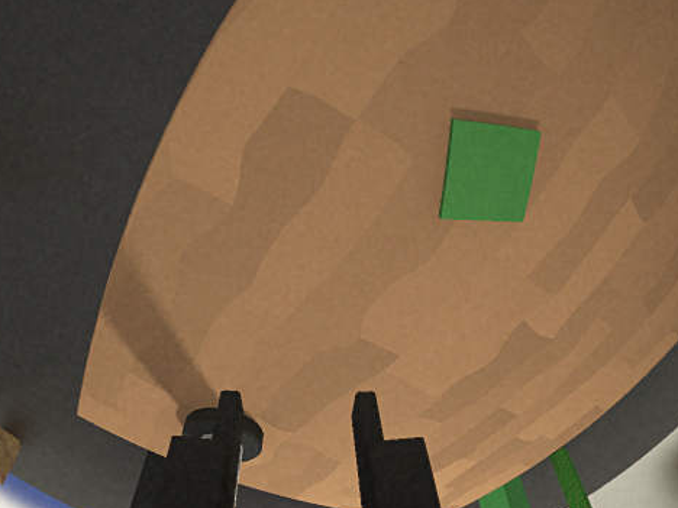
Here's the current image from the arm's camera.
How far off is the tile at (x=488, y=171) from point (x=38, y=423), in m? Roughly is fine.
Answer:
2.63 meters.
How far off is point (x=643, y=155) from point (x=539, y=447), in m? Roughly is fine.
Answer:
0.43 meters.
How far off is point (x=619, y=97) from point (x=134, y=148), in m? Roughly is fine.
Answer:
1.02 meters.
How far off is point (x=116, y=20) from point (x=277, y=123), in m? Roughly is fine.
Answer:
0.88 meters.
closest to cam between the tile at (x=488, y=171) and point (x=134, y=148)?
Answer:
The tile at (x=488, y=171).
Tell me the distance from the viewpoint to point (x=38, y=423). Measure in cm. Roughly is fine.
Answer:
153 centimeters.
